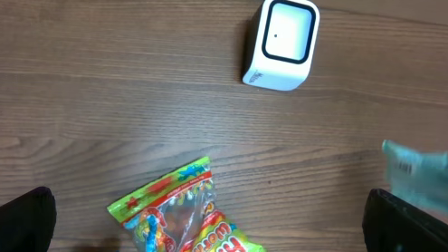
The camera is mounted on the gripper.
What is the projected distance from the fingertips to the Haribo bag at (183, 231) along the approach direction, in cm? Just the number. 18.2
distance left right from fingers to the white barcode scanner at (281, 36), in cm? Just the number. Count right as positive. +10.8
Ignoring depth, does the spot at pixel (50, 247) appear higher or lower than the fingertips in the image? lower
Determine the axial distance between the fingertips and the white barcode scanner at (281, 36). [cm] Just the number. 34.3
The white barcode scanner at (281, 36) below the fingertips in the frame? no
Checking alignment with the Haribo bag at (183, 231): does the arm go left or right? left
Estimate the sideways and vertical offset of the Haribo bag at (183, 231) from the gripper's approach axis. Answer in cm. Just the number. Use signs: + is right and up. (-2.7, -23.0)
